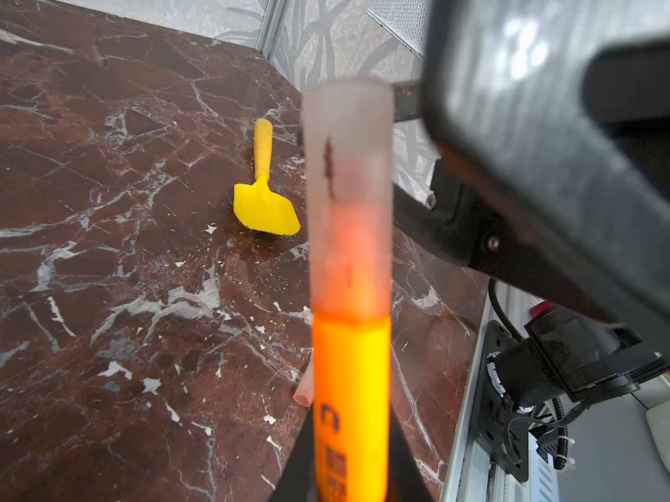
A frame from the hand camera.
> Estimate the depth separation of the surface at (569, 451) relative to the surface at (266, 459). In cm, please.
14.2 cm.
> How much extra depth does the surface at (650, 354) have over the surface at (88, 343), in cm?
3.9 cm.
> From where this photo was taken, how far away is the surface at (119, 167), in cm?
28.5 cm.
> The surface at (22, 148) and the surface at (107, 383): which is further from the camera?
The surface at (22, 148).
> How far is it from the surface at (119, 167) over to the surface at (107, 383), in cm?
19.4 cm.
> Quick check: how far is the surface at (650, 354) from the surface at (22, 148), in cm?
56.1 cm.
